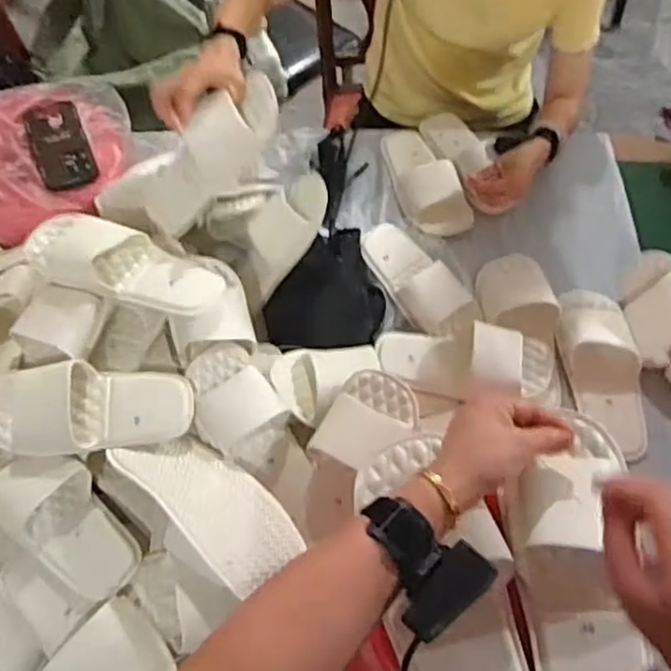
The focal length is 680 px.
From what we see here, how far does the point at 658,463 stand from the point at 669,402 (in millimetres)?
93

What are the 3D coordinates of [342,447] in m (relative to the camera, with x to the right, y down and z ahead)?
(0.008, 0.125, 0.757)

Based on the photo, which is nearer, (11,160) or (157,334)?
(157,334)

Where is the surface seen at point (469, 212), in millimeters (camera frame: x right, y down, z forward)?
(207, -191, 1051)

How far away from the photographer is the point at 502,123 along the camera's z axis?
4.402 ft

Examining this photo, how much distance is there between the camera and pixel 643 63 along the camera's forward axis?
227.6cm

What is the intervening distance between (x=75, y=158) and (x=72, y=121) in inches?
2.76

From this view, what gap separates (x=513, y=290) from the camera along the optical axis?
983 millimetres

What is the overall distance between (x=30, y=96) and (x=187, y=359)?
1.793ft

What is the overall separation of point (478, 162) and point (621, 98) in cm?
155.5

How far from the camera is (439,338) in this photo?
3.009 ft

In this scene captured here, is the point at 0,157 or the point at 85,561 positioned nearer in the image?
the point at 85,561

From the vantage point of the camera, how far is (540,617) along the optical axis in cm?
54.8

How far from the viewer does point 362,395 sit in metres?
0.82

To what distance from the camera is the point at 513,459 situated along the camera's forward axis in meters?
0.52

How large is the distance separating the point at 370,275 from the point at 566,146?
435 millimetres

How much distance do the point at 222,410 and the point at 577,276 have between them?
23.44 inches

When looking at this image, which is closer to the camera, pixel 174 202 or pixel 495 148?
pixel 174 202

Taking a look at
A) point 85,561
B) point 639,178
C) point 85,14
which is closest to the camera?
point 85,561

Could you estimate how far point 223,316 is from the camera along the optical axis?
2.679 ft

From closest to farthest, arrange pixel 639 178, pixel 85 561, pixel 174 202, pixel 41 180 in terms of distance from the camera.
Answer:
pixel 85 561
pixel 174 202
pixel 41 180
pixel 639 178

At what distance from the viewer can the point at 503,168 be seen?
97.9cm

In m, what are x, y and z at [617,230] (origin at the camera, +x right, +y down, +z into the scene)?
(0.440, -0.165, 1.062)
